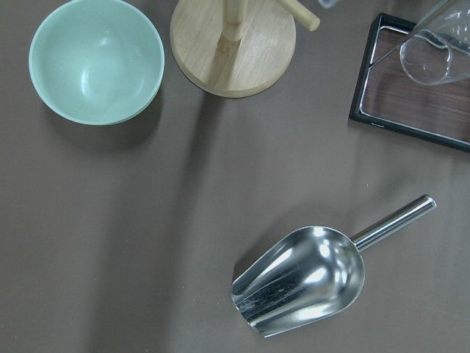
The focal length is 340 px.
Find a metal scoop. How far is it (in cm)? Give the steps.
Location: (301, 279)
Edge pixels: (325, 226), (352, 302)
Span in pixels = sqrt((352 - 325)^2 + (302 - 226)^2) = 81 px
True span: about 8.4 cm
Depth = focal length * true span / span in pixels = 340 * 8.4 / 81 = 35.3 cm
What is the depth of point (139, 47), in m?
0.376
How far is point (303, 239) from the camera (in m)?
0.373
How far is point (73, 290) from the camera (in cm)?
38.1
